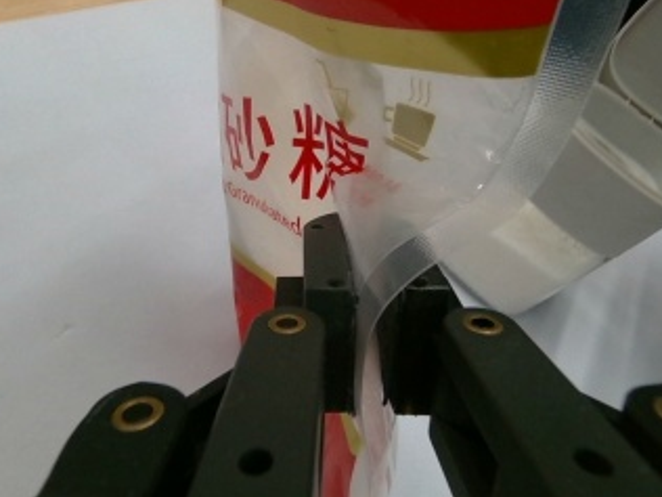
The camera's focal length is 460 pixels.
farther from camera (pixel x=503, y=420 vs pixel x=583, y=315): pixel x=583, y=315
pixel x=53, y=426 observed depth (millimetres): 144
pixel x=53, y=426 to pixel x=621, y=55 dist (millimetres): 304
